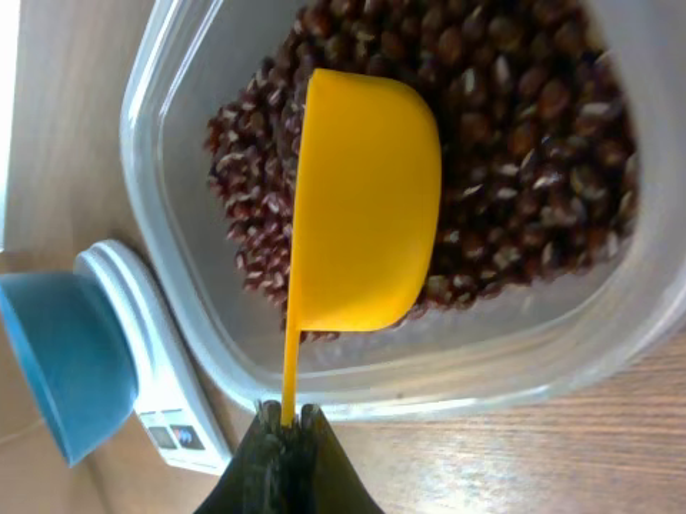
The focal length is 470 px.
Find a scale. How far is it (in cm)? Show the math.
Location: (173, 411)
Opposite edges: (101, 241), (200, 472)
Size in the image = sqrt((200 - 101)^2 + (472 - 241)^2) = 251 px
Actual size ≈ 21.8 cm
Depth = focal length * actual size / size in the image = 470 * 21.8 / 251 = 40.8 cm
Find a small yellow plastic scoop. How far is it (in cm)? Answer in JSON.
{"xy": [369, 156], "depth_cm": 9.6}
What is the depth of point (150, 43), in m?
0.131
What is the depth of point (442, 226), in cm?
11.3
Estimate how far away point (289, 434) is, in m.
0.078
